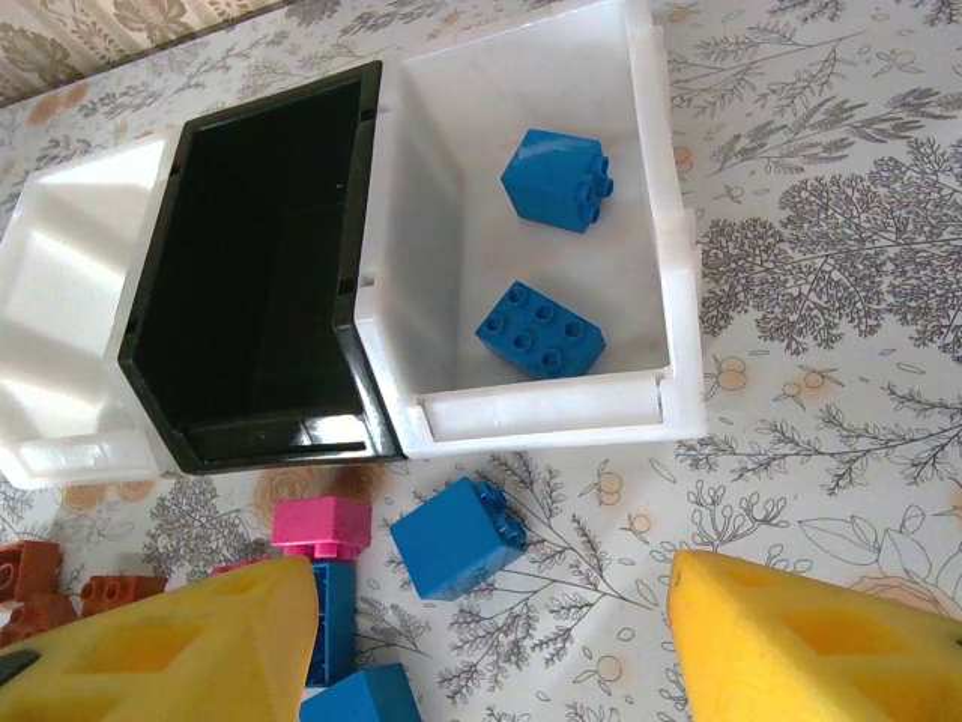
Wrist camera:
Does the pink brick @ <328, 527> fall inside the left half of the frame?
yes
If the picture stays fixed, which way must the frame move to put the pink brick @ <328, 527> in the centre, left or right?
left
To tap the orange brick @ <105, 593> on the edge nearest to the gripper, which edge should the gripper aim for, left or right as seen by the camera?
right
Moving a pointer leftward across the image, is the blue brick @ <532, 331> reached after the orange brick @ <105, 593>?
no
